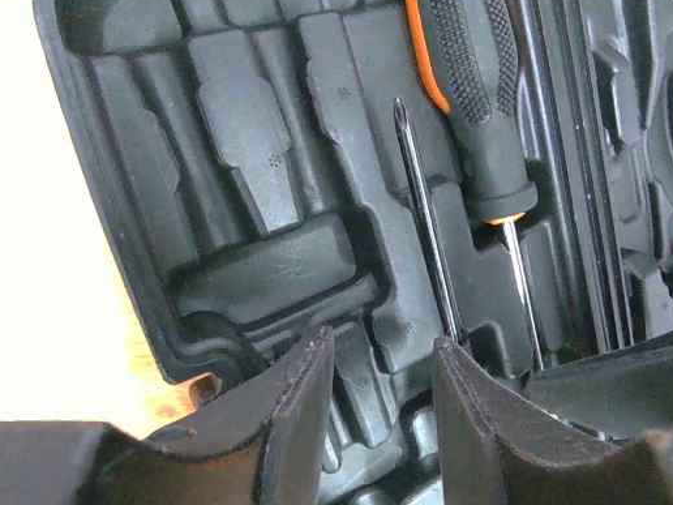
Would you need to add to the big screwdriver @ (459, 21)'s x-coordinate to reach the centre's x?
No.

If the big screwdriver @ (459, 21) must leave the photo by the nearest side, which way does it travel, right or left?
Right.

